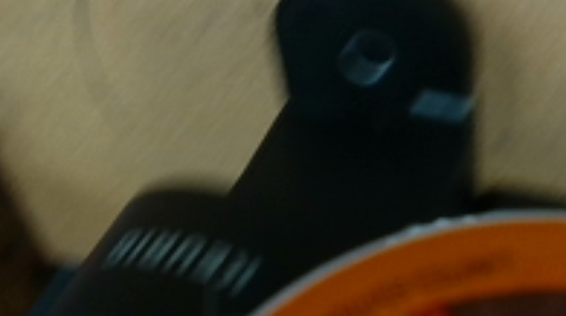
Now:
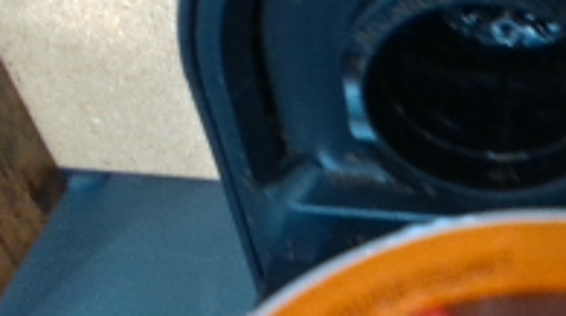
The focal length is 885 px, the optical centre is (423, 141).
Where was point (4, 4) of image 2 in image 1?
[14, 154]
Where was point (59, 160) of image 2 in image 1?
[49, 256]
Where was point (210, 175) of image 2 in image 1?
hidden
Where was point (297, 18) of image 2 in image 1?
out of view
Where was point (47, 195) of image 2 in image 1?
[40, 278]
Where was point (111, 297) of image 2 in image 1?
out of view
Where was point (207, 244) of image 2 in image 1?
out of view
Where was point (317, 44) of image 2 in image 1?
out of view
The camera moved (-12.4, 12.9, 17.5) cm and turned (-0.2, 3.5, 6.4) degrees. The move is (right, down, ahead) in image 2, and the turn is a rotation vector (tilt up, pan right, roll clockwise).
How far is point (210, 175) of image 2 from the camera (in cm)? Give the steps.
In image 1: hidden, so can't triangulate
Estimated depth ~ 62.8 cm
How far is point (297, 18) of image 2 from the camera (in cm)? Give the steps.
In image 1: out of view, so can't triangulate
Estimated depth ~ 17.4 cm
